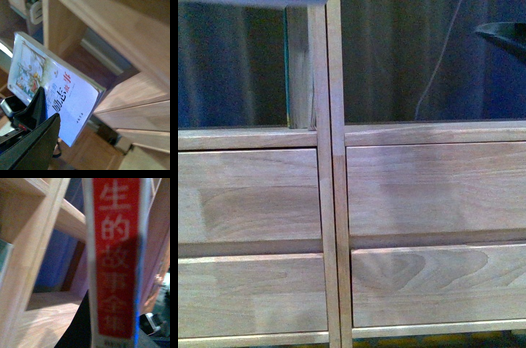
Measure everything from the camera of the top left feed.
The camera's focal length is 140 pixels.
In the gripper's forward direction, the gap from the tips to the drawer fronts at (147, 110) measures 10.0 inches.
The Euclidean distance from the gripper fingertips to the white book at (55, 88) is 6.1 inches.
For alignment with the drawer fronts at (147, 110), the direction of travel is right.
